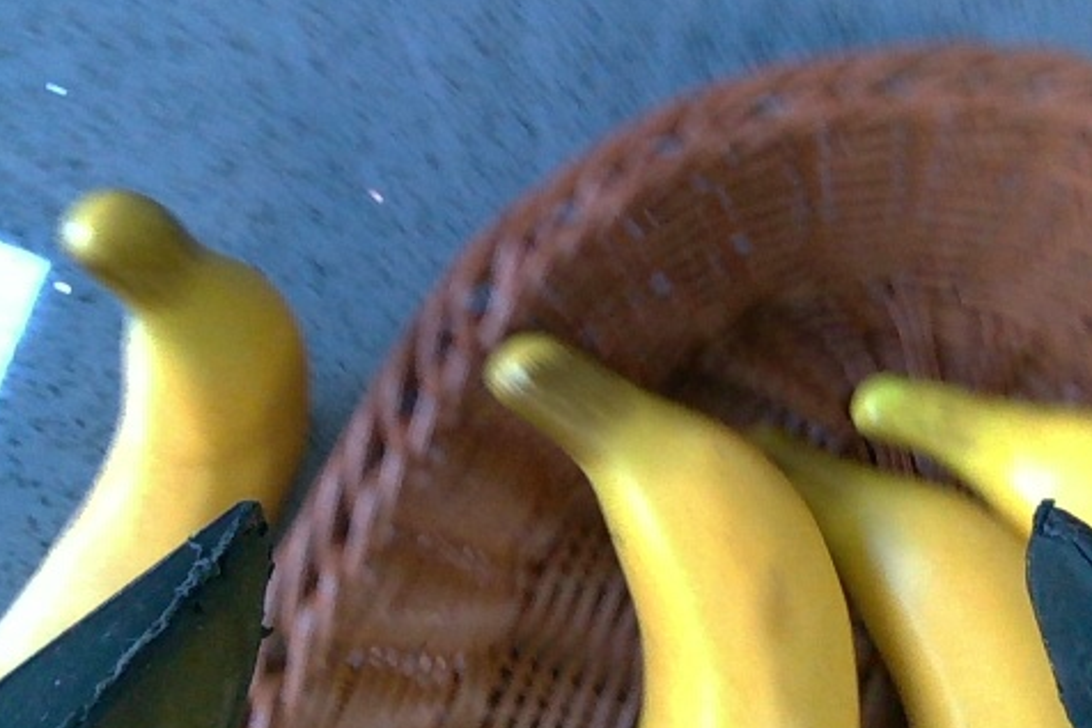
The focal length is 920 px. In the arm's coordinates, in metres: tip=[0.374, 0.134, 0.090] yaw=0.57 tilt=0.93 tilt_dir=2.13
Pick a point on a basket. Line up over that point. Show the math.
Basket: at (1056, 226)
Where the gripper would land: (591, 634)
Offset right in the picture ≈ 0.100 m
Offset up in the picture ≈ 0.082 m
Picture right, in the arm's axes = (cos(yaw), sin(yaw)) = (cos(0.57), sin(0.57)) = (0.842, 0.540)
Picture up, in the arm's axes = (-sin(yaw), cos(yaw)) = (-0.540, 0.842)
Move = offset right · picture right + offset up · picture up = 0.100 · (0.842, 0.540) + 0.082 · (-0.540, 0.842) = (0.040, 0.123) m
Target = tip + move = (0.374, 0.134) + (0.040, 0.123) = (0.414, 0.257) m
Length of the move = √(0.040² + 0.123²) = 0.129 m
Lined up before the move (within 0.02 m)? 0.129 ≥ 0.02, so no
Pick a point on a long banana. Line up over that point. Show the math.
Long banana: at (1024, 453)
Where the gripper would land: (591, 634)
Offset right in the picture ≈ 0.097 m
Offset up in the picture ≈ 0.038 m
Picture right, in the arm's axes = (cos(yaw), sin(yaw)) = (cos(0.57), sin(0.57)) = (0.842, 0.540)
Picture up, in the arm's axes = (-sin(yaw), cos(yaw)) = (-0.540, 0.842)
Move = offset right · picture right + offset up · picture up = 0.097 · (0.842, 0.540) + 0.038 · (-0.540, 0.842) = (0.061, 0.084) m
Target = tip + move = (0.374, 0.134) + (0.061, 0.084) = (0.435, 0.218) m
Length of the move = √(0.061² + 0.084²) = 0.104 m
Lined up before the move (within 0.02 m)? 0.104 ≥ 0.02, so no
